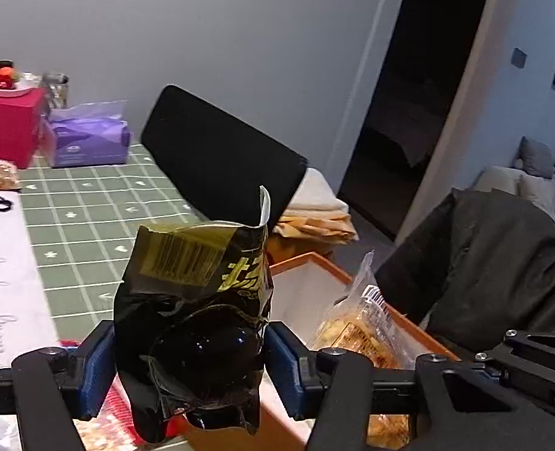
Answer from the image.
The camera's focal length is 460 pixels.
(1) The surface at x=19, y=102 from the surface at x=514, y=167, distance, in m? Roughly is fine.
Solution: 2.9
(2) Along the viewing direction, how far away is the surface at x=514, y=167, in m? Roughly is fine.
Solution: 2.7
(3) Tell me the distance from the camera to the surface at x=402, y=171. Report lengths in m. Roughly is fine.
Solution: 3.6
